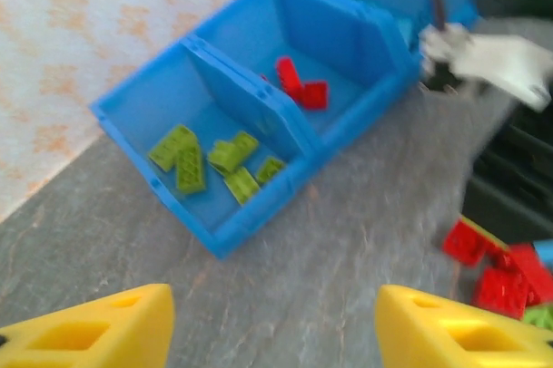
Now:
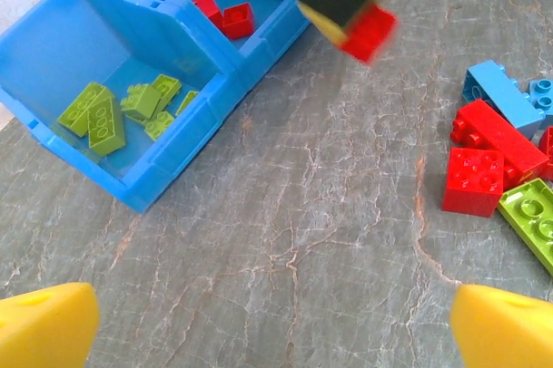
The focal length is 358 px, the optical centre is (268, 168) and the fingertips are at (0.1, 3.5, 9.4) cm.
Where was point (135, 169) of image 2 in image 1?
[226, 227]
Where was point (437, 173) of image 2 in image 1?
[470, 280]
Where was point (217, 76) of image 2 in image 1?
[299, 158]
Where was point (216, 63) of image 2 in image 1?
[302, 150]
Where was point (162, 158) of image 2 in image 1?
[248, 221]
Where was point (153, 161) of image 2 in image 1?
[240, 223]
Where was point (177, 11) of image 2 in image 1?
[281, 108]
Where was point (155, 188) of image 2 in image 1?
[236, 243]
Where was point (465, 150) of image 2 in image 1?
[498, 270]
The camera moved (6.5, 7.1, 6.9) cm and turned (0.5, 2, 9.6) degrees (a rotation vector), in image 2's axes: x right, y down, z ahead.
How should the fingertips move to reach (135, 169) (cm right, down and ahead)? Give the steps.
Match in image 1: (226, 227)
Lens distortion: small
Corrected for the turn = (226, 227) rotated by (-0.5, -2, -9.6) degrees = (224, 238)
Parallax in x = 224 - 135 = 89 px
Pixels from centre = 224 - 268 = -44 px
Depth = (focal length · move right - pixels from centre · move ahead) / parallax = (358 · 6.5 - (-44) · 6.9) / 89 = (2327 - (-303.6)) / 89 = 2630.6 / 89 = 29.6 cm
Right of the camera = (x - centre x) · depth / focal length = (135 - 268) · 29.6 / 358 = -11.0 cm
Down from the camera = (y - centre y) · depth / focal length = (169 - 168) · 29.6 / 358 = 0.1 cm
Offset = (right, down, depth) - fingertips = (-11.0, 0.1, 29.6) - (0.1, 3.5, 9.4) = (-11.1, -3.4, 20.2) cm
Would closing now pinch that exact spot? no
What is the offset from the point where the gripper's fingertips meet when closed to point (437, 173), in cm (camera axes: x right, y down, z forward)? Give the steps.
Match in image 1: (470, 280)
Lens distortion: small
Corrected for the turn = (470, 280) rotated by (-0.5, -2, -9.6) degrees = (470, 248)
Parallax in y = 248 - 173 = 75 px
Pixels from centre = 248 - 168 = 80 px
Depth = (focal length · move down - pixels from centre · move ahead) / parallax = (358 · 7.1 - 80 · 6.9) / 75 = (2541.8 - 552) / 75 = 1989.8 / 75 = 26.5 cm
Right of the camera = (x - centre x) · depth / focal length = (437 - 268) · 26.5 / 358 = 12.5 cm
Down from the camera = (y - centre y) · depth / focal length = (173 - 168) · 26.5 / 358 = 0.4 cm
Offset = (right, down, depth) - fingertips = (12.5, 0.4, 26.5) - (0.1, 3.5, 9.4) = (12.4, -3.1, 17.1) cm
Would closing now pinch that exact spot? no
